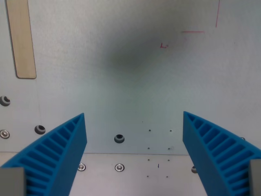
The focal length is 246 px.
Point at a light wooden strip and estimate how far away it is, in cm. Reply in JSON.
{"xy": [22, 38], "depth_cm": 36.3}
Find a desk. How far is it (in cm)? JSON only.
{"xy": [122, 89], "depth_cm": 39.4}
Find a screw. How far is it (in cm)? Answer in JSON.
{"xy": [119, 168], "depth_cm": 43.8}
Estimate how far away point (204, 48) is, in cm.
37.1
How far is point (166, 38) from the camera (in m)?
0.365
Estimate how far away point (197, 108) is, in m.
0.407
